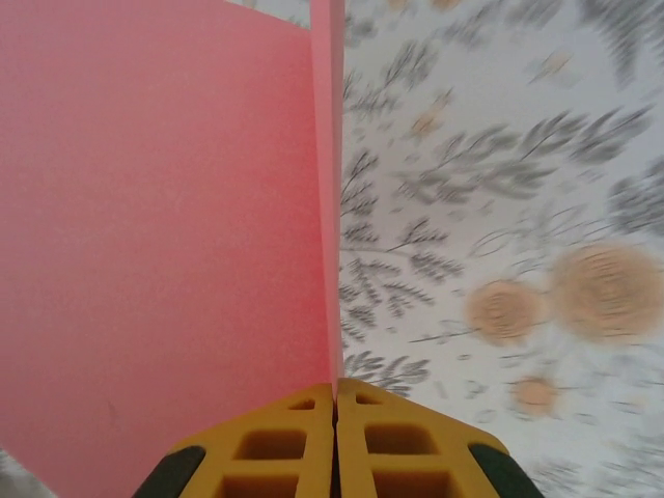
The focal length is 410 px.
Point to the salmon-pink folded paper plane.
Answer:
[157,229]

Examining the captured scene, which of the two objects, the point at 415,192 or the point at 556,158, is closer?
the point at 556,158

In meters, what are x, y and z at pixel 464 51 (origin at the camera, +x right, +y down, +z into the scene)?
(0.068, -0.098, 0.201)

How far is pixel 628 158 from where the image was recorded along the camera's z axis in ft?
0.56

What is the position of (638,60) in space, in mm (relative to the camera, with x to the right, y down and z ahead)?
(131, -80, 171)

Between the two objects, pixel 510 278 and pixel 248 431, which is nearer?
pixel 248 431

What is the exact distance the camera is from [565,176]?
17.9 cm

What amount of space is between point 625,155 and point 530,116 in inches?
1.64

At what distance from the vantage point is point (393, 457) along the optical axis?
0.06 metres

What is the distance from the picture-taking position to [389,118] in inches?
8.43

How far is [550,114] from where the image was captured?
7.21 inches

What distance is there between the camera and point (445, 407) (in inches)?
7.59

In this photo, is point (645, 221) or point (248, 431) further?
point (645, 221)

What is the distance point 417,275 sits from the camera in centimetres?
20.3

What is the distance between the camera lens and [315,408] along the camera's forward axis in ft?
0.25

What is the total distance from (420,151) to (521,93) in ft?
0.17

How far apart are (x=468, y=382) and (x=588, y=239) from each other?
83 mm

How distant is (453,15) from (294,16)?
0.308 feet
